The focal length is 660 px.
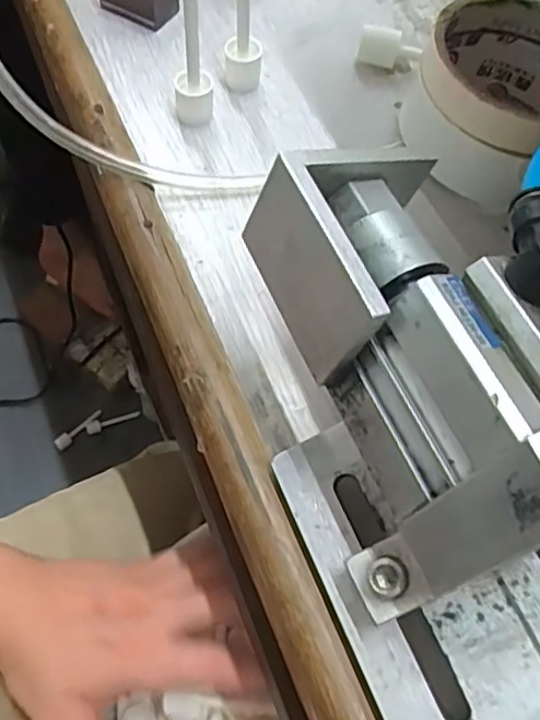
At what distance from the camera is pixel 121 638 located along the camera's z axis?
31.2 cm

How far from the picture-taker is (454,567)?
0.165 metres

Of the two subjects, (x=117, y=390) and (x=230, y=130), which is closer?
(x=230, y=130)

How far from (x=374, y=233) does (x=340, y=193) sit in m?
0.022

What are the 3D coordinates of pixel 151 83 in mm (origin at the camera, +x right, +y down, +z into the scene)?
(-62, -143, 336)

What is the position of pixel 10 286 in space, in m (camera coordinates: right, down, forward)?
(-0.429, -0.121, 1.076)

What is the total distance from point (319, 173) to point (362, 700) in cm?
16.0

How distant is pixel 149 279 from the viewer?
273 millimetres

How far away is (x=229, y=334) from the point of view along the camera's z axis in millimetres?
270

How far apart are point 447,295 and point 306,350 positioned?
4.8cm

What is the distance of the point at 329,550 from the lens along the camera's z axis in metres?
0.216

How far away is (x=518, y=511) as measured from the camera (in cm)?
15.0

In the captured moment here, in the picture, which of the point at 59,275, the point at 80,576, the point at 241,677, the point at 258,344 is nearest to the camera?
the point at 258,344

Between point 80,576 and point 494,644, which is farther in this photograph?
point 80,576

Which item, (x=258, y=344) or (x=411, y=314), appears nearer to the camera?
(x=411, y=314)

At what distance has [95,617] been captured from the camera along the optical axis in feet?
1.038

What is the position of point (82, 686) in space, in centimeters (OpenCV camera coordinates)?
(-8.5, 14.7, 30.1)

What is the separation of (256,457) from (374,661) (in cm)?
7.6

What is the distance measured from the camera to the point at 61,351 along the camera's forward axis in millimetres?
1025

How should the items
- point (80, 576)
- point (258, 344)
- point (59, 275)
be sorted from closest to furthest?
1. point (258, 344)
2. point (80, 576)
3. point (59, 275)

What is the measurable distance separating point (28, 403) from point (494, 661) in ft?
3.031

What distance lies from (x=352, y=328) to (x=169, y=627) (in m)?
0.202

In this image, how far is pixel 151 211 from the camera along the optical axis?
287 millimetres
